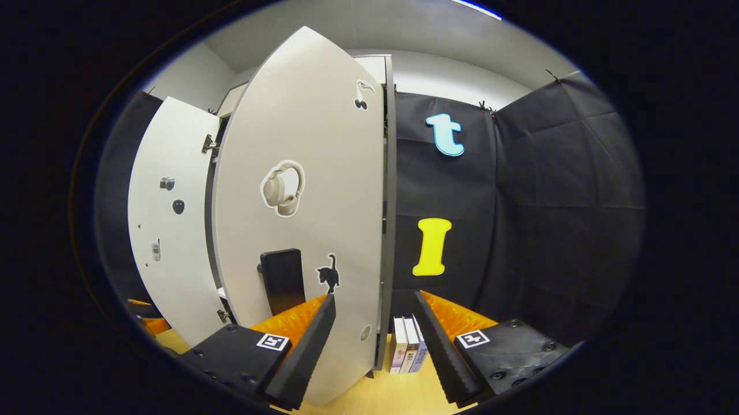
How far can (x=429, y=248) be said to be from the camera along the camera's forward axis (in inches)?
30.15

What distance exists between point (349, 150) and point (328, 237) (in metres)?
0.13

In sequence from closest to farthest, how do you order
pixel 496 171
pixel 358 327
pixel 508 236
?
pixel 358 327 < pixel 508 236 < pixel 496 171

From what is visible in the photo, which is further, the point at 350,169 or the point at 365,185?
the point at 365,185

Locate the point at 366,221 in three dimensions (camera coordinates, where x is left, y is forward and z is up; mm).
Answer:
(6, 265, -15)

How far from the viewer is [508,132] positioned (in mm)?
653

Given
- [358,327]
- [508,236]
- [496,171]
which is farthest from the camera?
[496,171]

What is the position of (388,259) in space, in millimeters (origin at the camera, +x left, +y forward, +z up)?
(-32, 312, -93)

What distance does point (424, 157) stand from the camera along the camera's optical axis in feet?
2.52

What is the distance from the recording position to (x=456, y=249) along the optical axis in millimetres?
773

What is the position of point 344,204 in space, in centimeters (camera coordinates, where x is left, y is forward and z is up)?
(3.1, 22.4, 1.1)

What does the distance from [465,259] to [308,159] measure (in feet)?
2.81

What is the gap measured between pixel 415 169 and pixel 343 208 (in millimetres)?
624

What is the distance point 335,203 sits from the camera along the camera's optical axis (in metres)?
0.21

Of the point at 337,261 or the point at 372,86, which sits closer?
the point at 337,261

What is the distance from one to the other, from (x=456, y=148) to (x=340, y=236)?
2.642ft

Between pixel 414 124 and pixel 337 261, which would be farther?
pixel 414 124

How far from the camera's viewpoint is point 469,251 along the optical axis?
777 millimetres

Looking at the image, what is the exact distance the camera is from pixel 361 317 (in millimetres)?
259

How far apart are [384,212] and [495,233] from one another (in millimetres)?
760

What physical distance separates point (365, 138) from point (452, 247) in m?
0.71

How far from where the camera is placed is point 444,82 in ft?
2.65

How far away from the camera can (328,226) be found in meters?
0.20
